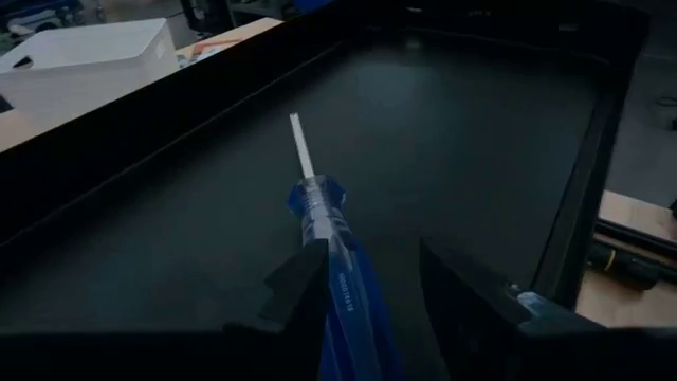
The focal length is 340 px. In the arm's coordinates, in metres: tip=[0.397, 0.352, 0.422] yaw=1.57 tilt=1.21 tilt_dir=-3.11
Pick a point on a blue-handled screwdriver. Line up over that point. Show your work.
Blue-handled screwdriver: pixel (329, 229)
Where the gripper would land: (372, 269)
Offset right in the picture ≈ -0.015 m
Offset up in the picture ≈ 0.020 m
Picture right, in the arm's axes = (cos(yaw), sin(yaw)) = (cos(1.57), sin(1.57)) = (0.001, 1.000)
Picture up, in the arm's axes = (-sin(yaw), cos(yaw)) = (-1.000, 0.001)
Move = offset right · picture right + offset up · picture up = -0.015 · (0.001, 1.000) + 0.020 · (-1.000, 0.001) = (-0.020, -0.015) m
Target = tip + move = (0.397, 0.352) + (-0.020, -0.015) = (0.377, 0.337) m
Length of the move = √((-0.020)² + (-0.015)²) = 0.025 m
Lined up already (within 0.02 m)? 0.025 ≥ 0.02, so no
